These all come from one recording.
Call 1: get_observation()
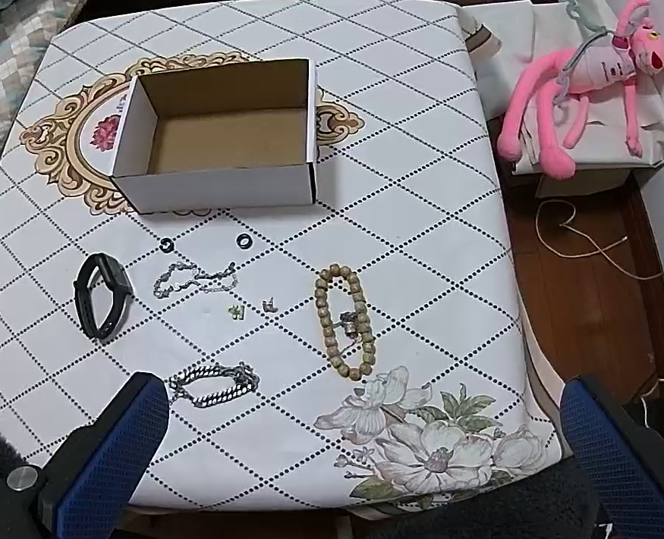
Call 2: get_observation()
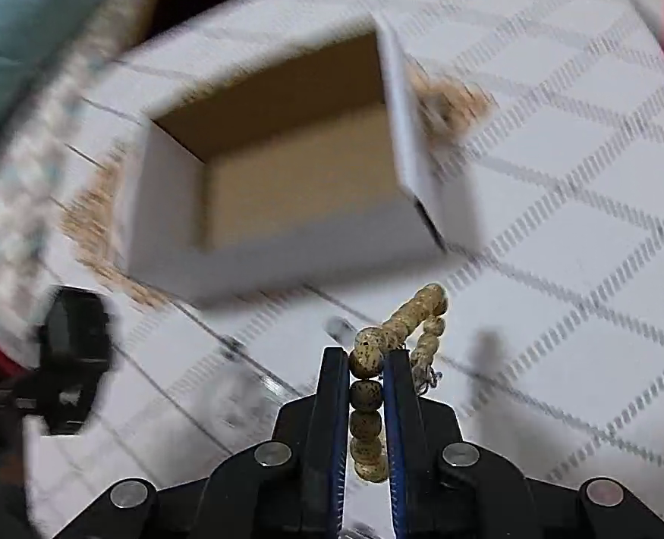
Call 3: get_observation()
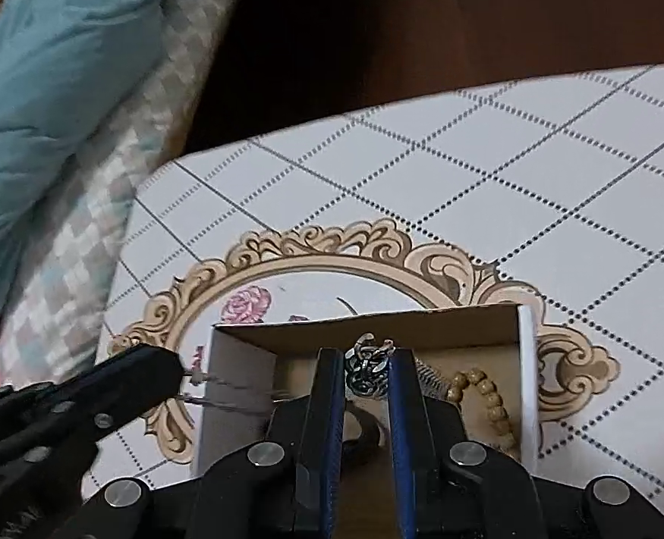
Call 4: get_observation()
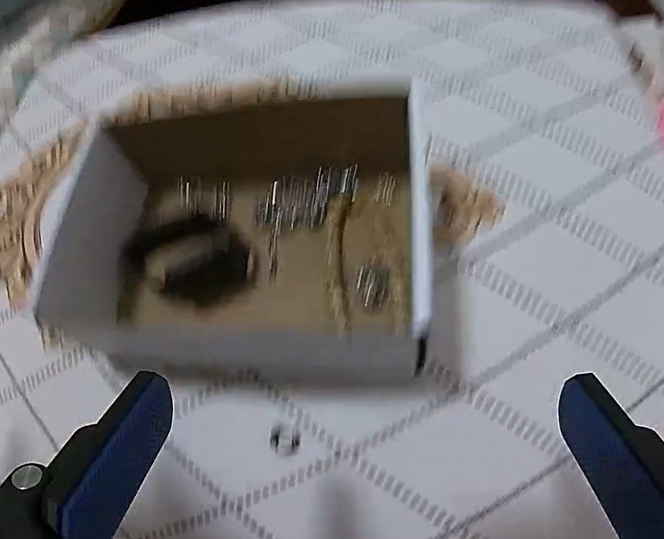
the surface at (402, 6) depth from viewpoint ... 34.2cm
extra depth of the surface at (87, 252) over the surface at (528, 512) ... 4.5cm
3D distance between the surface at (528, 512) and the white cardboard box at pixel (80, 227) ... 26.3cm
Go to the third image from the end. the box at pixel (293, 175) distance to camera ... 31.2cm
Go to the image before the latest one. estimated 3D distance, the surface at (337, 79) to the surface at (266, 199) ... 80.4cm
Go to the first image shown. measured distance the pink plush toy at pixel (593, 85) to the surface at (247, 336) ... 79.8cm
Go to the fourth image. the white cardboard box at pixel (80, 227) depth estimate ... 22.0cm
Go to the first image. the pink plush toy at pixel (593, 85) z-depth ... 75.1cm
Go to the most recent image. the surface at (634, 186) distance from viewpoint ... 24.0cm
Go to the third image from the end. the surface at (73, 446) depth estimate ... 32.4cm
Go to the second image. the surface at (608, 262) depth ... 21.3cm
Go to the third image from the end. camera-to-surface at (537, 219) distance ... 23.7cm
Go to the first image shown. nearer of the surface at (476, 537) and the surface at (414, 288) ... the surface at (476, 537)
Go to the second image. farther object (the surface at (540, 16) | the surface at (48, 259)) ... the surface at (48, 259)
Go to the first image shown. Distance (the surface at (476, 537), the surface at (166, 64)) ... 58.7cm
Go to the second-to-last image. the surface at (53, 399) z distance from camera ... 13.1cm
